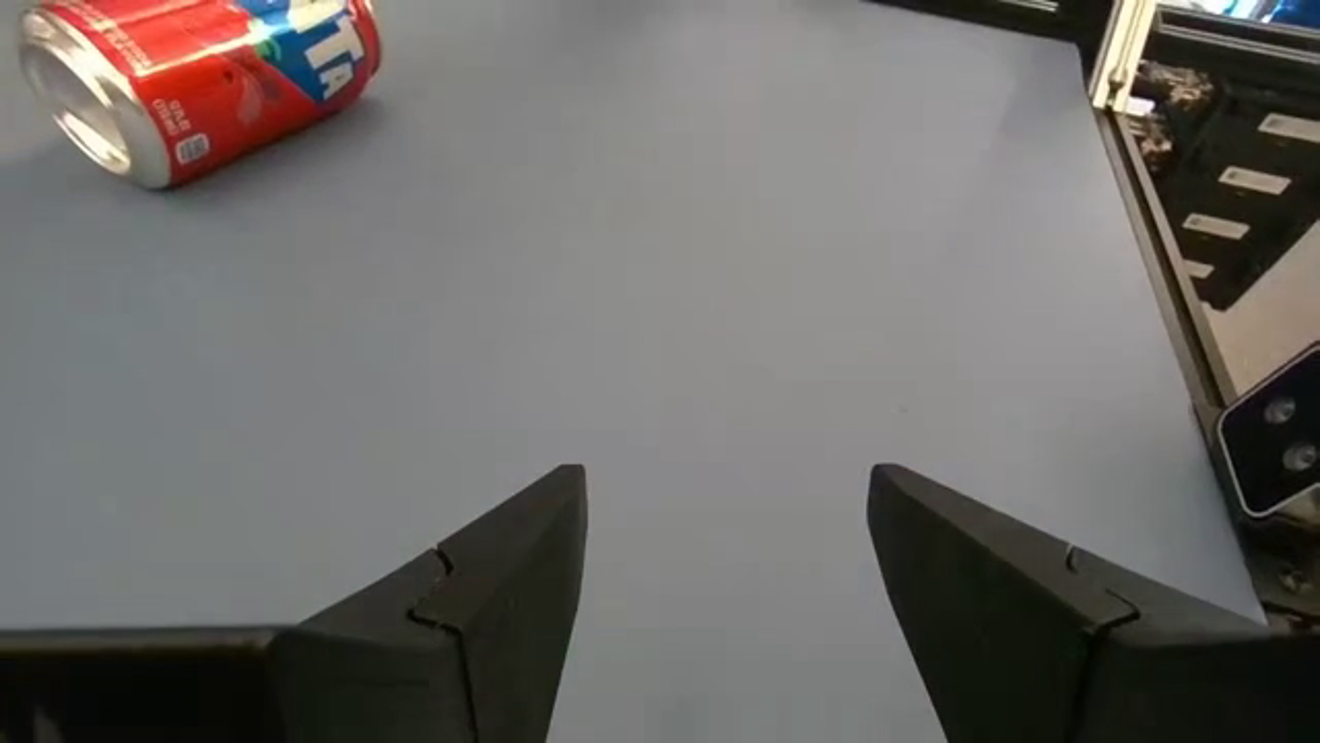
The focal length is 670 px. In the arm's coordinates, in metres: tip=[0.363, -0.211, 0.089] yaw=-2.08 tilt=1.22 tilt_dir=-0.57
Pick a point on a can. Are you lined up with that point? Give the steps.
Can: pixel (176, 81)
Where the gripper would land if lowered vertically: (653, 714)
Error right in the image ≈ -0.199 m
Error up in the image ≈ 0.197 m
Image right, in the arm's axes = (cos(yaw), sin(yaw)) = (cos(-2.08), sin(-2.08)) = (-0.487, -0.873)
Image up, in the arm's axes = (-sin(yaw), cos(yaw)) = (0.873, -0.487)
Move = error right · image right + error up · image up = -0.199 · (-0.487, -0.873) + 0.197 · (0.873, -0.487) = (0.269, 0.078) m
New position = tip + move = (0.363, -0.211) + (0.269, 0.078) = (0.632, -0.133) m
Distance to move = √(0.269² + 0.078²) = 0.280 m
Lined up (within 0.02 m)? 0.280 ≥ 0.02, so no
